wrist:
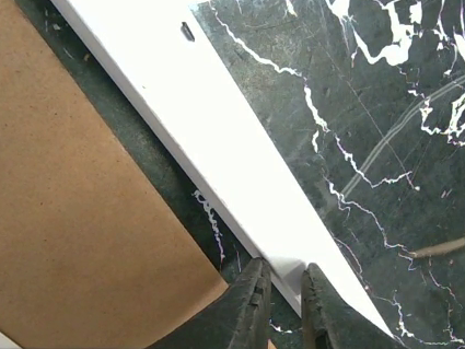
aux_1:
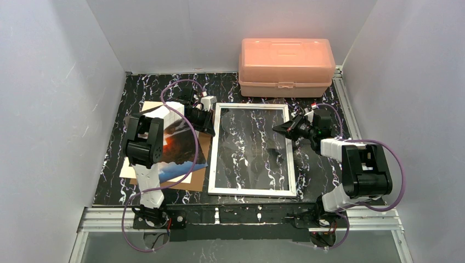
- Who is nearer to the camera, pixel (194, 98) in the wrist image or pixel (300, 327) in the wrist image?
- Pixel (194, 98) in the wrist image
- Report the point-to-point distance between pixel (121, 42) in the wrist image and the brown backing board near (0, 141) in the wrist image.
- 4.2 cm
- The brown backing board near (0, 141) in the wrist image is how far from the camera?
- 12.6 cm
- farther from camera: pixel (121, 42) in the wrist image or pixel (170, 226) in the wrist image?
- Pixel (170, 226) in the wrist image
